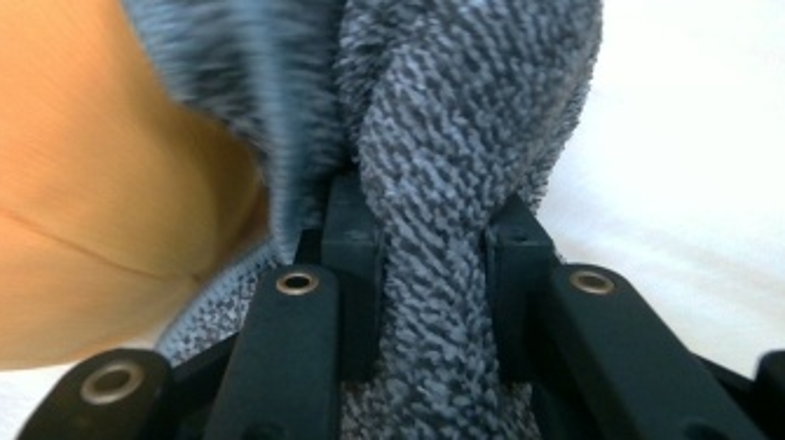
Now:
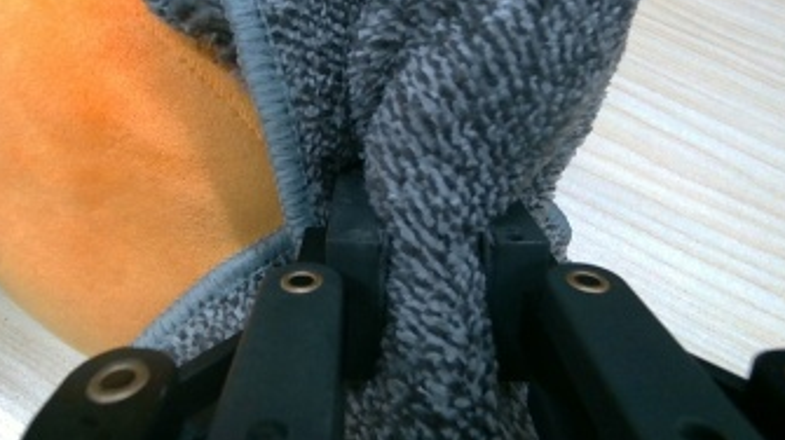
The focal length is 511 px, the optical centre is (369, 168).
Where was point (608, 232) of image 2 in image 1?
hidden
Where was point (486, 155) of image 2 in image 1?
moved
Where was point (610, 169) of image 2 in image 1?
hidden
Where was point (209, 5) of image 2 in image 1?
moved
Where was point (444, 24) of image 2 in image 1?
moved
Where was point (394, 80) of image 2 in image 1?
moved
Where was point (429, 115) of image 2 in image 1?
moved
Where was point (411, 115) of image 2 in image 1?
moved
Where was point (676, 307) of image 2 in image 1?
[615, 171]
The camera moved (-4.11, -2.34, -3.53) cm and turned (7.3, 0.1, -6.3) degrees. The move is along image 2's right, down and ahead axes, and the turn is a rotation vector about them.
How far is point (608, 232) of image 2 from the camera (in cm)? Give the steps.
Match in image 1: hidden, so can't triangulate
Depth ≈ 20.1 cm
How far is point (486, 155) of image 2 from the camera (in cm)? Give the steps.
Match in image 1: it moved, so can't triangulate
Depth ≈ 7.6 cm
